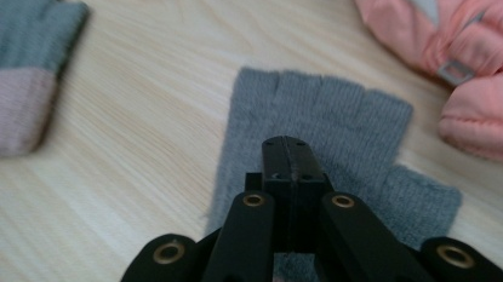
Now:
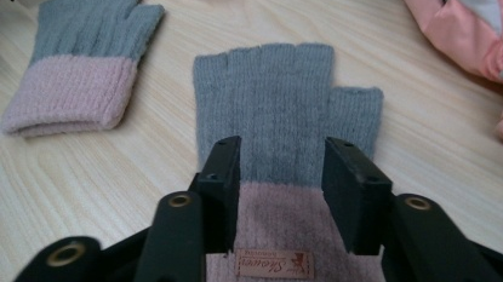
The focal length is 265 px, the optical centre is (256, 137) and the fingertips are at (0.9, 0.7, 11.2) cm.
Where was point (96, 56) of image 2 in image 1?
[4, 68]
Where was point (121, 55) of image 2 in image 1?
[34, 65]
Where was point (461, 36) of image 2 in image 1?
[400, 28]
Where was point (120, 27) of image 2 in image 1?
[33, 31]
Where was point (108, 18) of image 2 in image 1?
[18, 20]
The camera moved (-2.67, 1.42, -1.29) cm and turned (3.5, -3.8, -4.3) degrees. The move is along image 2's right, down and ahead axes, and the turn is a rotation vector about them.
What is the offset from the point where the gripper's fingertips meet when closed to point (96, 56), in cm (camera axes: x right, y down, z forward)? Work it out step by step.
In image 1: (4, 68)
Lens distortion: small
With the camera's turn undone = (4, 68) rotated by (-3.5, 3.8, 4.3) degrees = (44, 72)
Disparity in x = 44 − 96 = -52 px
Pixels from centre = 44 − 256 = -212 px
Depth = (focal length × move right − pixels from centre × move ahead) / disparity = (265 × (-2.67) − (-212) × (-1.29)) / (-52) = (-707.55 − 273.48) / (-52) = -981.03 / (-52) = 18.9 cm
Right of the camera ≈ -11.6 cm
Down from the camera ≈ -5.9 cm
Offset = (right, down, depth) − fingertips = (-11.6, -5.9, 18.9) − (0.9, 0.7, 11.2) = (-12.5, -6.6, 7.7) cm
Between the fingers? no
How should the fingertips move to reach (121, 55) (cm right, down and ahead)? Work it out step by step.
In image 1: (34, 65)
Lens distortion: small
With the camera's turn undone = (34, 65) rotated by (-3.5, 3.8, 4.3) degrees = (70, 71)
Disparity in x = 70 − 121 = -51 px
Pixels from centre = 70 − 256 = -186 px
Depth = (focal length × move right − pixels from centre × move ahead) / disparity = (265 × (-2.67) − (-186) × (-1.29)) / (-51) = (-707.55 − 239.94) / (-51) = -947.49 / (-51) = 18.6 cm
Right of the camera ≈ -9.6 cm
Down from the camera ≈ -5.9 cm
Offset = (right, down, depth) − fingertips = (-9.6, -5.9, 18.6) − (0.9, 0.7, 11.2) = (-10.5, -6.6, 7.4) cm
Between the fingers? no
